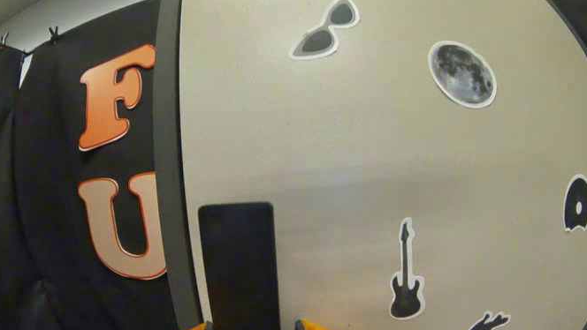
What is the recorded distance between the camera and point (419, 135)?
0.129 meters

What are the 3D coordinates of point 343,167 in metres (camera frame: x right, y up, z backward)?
(0.023, -0.001, -0.129)

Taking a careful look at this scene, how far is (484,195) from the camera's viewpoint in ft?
0.409

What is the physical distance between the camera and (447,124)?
128mm

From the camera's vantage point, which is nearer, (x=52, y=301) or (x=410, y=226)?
(x=410, y=226)

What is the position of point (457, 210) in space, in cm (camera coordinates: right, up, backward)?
(8.5, -2.3, -12.5)

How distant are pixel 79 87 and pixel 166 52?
30.06 inches

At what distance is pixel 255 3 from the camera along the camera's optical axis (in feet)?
0.450

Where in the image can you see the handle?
(242, 308)

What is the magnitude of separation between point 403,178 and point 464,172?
36mm

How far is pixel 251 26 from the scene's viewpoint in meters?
0.136

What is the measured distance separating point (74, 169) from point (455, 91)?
80.3 cm

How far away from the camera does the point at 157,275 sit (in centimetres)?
61.1

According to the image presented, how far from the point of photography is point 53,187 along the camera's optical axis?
1.827 ft

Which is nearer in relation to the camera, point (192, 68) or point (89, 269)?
point (192, 68)

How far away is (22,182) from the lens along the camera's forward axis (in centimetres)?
52.0

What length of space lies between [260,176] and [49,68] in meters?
0.987

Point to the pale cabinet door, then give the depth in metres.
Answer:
[391, 162], 0.129 metres

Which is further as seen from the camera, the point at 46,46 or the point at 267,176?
the point at 46,46
